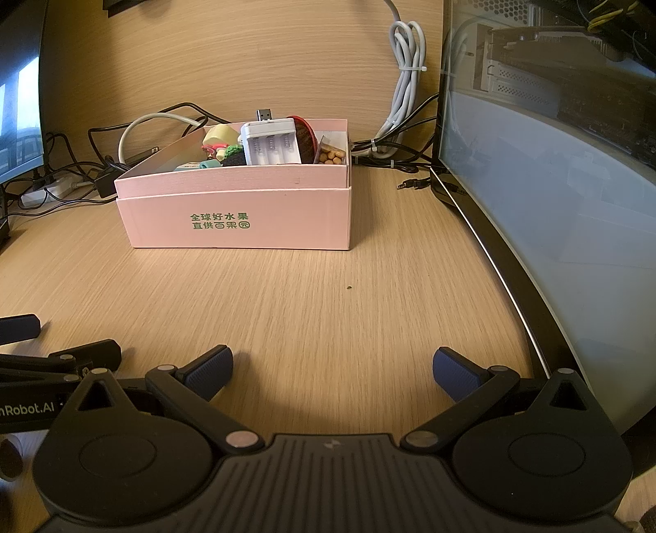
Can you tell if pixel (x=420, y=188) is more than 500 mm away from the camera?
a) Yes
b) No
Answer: b
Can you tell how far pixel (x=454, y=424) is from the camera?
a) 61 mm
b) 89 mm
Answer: a
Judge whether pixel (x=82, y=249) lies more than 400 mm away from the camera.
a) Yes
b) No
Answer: b
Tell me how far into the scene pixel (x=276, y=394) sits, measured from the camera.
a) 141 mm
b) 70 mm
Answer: a
